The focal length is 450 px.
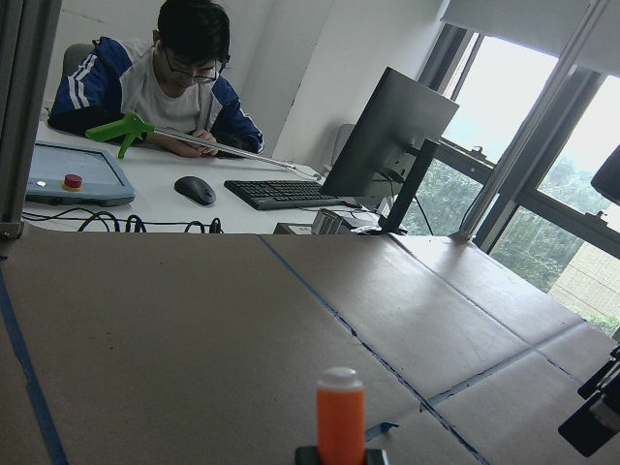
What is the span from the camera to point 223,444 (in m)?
0.39

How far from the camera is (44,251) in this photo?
1.712 feet

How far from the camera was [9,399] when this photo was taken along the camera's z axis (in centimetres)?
34.9

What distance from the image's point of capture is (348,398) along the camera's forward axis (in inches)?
5.54

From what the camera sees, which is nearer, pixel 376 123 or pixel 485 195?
pixel 376 123

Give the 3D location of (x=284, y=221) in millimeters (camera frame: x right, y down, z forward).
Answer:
(-69, -36, 1187)

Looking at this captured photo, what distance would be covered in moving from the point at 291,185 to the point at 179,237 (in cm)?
76.5

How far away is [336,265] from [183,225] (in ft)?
1.10

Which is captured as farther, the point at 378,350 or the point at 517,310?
the point at 517,310

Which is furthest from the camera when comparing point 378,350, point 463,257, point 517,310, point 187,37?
point 463,257

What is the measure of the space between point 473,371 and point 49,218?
72.8 centimetres

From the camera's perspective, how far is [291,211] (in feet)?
4.17

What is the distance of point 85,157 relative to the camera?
0.96 meters

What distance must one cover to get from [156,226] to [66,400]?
21.48 inches

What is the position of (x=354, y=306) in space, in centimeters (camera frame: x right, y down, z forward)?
(6.9, 11.3, 71.1)

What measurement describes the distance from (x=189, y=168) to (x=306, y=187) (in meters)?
0.39

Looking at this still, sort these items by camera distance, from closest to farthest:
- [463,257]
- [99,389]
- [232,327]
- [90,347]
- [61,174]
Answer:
1. [99,389]
2. [90,347]
3. [232,327]
4. [61,174]
5. [463,257]

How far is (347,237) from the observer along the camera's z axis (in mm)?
976

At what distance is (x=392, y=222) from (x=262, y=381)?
0.82 metres

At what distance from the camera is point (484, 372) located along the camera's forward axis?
69.3cm

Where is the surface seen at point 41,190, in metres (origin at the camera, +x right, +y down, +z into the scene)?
(-0.466, -0.077, 0.777)

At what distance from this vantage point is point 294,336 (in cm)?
57.6

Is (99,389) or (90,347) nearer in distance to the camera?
(99,389)
